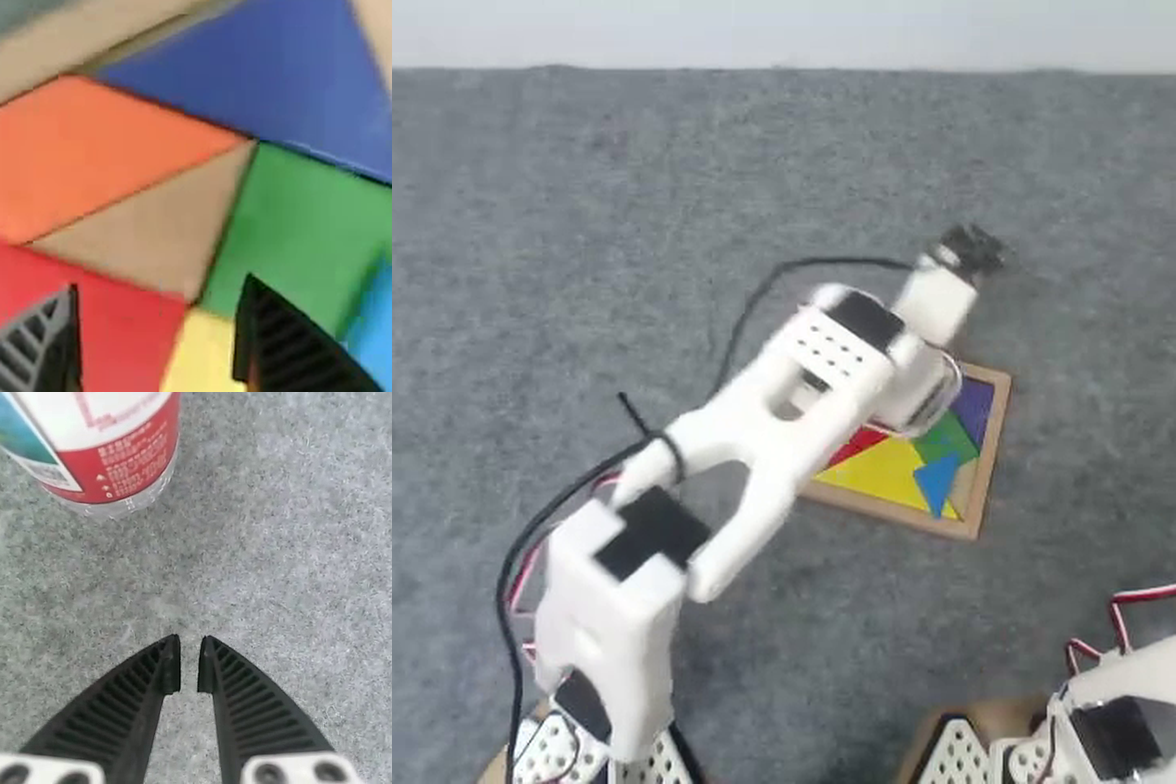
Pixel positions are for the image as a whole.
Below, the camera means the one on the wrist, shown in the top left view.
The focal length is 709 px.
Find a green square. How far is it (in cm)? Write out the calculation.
Pixel: (309, 233)
Edge pixels: (227, 223), (369, 276)
Span in pixels = sqrt((369 - 227)^2 + (276 - 223)^2) = 152 px
Actual span: about 3.1 cm
Distance from the camera = focal length * actual span / span in pixels = 709 * 3.1 / 152 = 14.5 cm
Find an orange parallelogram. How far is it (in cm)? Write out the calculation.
Pixel: (51, 153)
Edge pixels: (16, 99), (72, 221)
Span in pixels = sqrt((72 - 16)^2 + (221 - 99)^2) = 134 px
Actual span: about 2.6 cm
Distance from the camera = focal length * actual span / span in pixels = 709 * 2.6 / 134 = 13.8 cm
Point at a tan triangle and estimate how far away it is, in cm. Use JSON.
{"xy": [145, 237], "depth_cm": 14.0}
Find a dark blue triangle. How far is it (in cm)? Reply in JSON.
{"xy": [285, 74], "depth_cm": 13.5}
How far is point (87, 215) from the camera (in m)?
0.14
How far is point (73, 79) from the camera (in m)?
0.13
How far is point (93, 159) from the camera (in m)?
0.14
